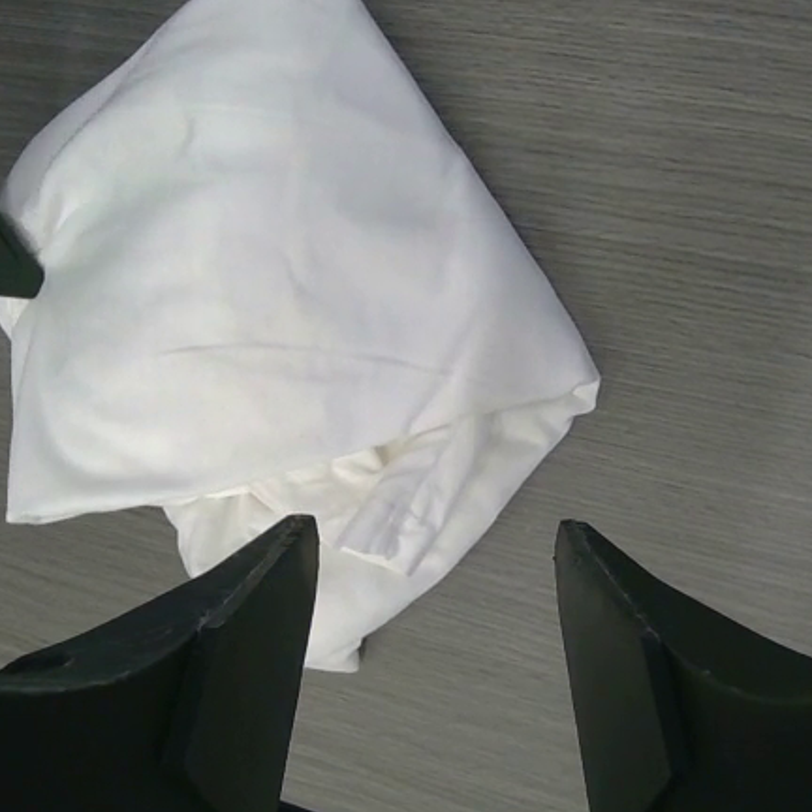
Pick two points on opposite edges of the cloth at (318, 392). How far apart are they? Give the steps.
True span ≈ 23.6 cm
Edge pixels: (47, 126), (473, 543)
Span in the image = sqrt((473 - 47)^2 + (543 - 126)^2) = 596 px
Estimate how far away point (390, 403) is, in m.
0.270
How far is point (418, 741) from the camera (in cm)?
33.1
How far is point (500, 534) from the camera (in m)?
0.310
